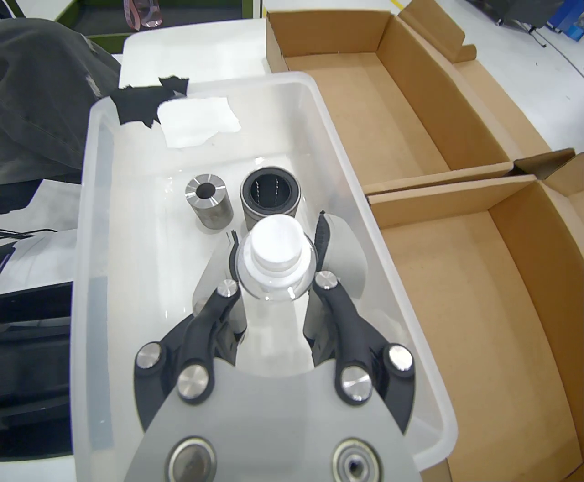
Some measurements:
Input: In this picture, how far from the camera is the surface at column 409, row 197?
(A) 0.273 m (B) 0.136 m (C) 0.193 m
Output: C
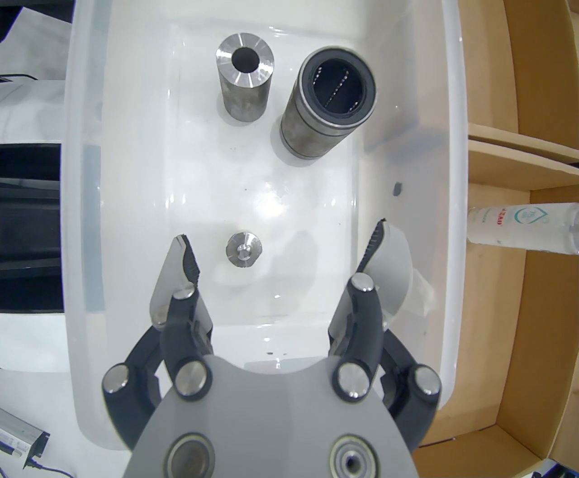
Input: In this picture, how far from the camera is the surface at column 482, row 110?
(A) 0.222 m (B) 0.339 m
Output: A
